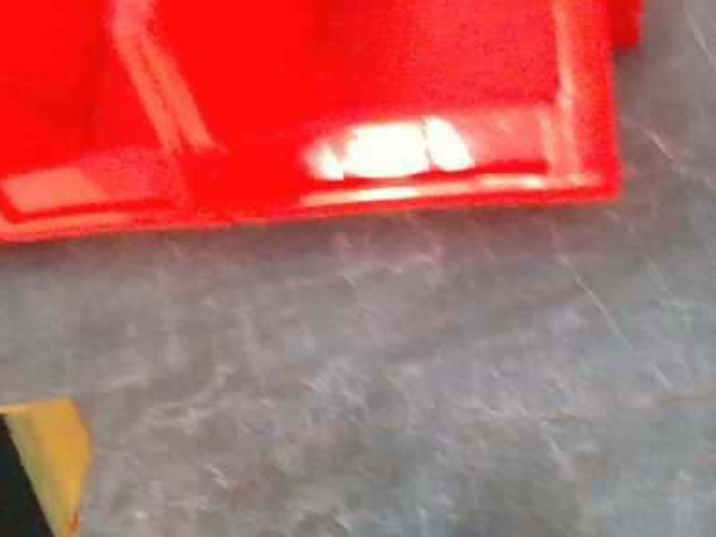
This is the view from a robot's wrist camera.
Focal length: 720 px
<question>Checking: how far is the spot at (433, 463) from my camera right now? Reply in plain English.</question>
<answer>In this image, the depth of the spot at (433, 463) is roughly 206 mm.</answer>
<question>If I'm looking through this camera, how far away is the spot at (176, 488)? Reply in plain English.</question>
<answer>The spot at (176, 488) has a depth from the camera of 249 mm.</answer>
<question>What's the spatial distance between the spot at (176, 488) and the spot at (433, 463)? Reply in plain English.</question>
<answer>Straight-line distance, the spot at (176, 488) to the spot at (433, 463): 100 mm.</answer>
<question>From the camera's point of view, is the spot at (68, 388) or the spot at (212, 505) farther away? Reply in plain English.</question>
<answer>Between the spot at (212, 505) and the spot at (68, 388), the one lying at greater depth is the spot at (68, 388).</answer>
<question>I'd like to know the distance between the spot at (214, 360) and the spot at (212, 505). Reply in plain English.</question>
<answer>The vector from the spot at (214, 360) to the spot at (212, 505) has a length of 51 mm.</answer>
<question>Of the spot at (68, 362) and the spot at (488, 210), which sits deeper in the scene? Reply in plain English.</question>
<answer>Of the pair the spot at (68, 362) and the spot at (488, 210), the one farther out is the spot at (68, 362).</answer>
<question>So how far away from us is the spot at (214, 360) in this picture? Reply in plain English.</question>
<answer>In camera coordinates, the spot at (214, 360) has a depth of 256 mm.</answer>
<question>What's the 3D distance the spot at (488, 210) to the spot at (68, 388)? Reply in plain English.</question>
<answer>The segment joining the spot at (488, 210) and the spot at (68, 388) has a length of 187 mm.</answer>
